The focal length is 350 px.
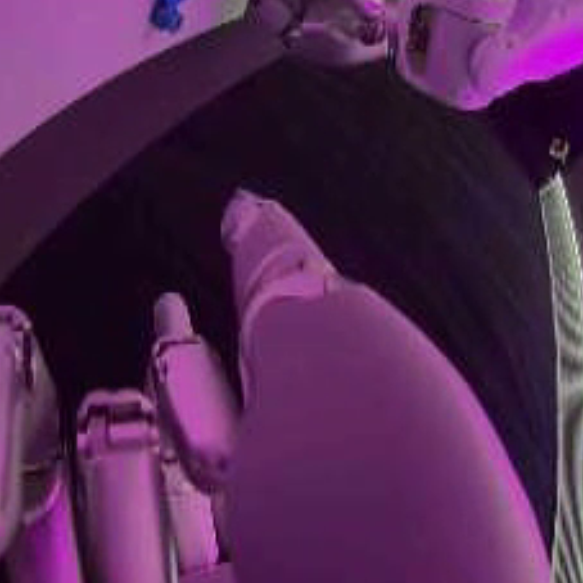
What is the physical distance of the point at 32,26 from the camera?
143 mm

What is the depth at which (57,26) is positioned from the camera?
161 mm

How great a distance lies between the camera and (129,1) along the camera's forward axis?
20.4 cm

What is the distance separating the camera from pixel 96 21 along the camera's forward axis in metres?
0.188

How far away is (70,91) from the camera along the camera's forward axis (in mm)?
207

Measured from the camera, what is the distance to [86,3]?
0.557 ft

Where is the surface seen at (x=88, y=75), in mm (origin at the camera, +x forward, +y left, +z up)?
(215, 145, 132)

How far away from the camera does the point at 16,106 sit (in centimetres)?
16.5

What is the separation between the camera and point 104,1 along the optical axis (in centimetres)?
18.2

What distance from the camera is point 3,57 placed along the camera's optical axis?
5.36 inches

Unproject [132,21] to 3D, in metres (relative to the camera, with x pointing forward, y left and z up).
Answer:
(0.221, 0.116, 0.167)
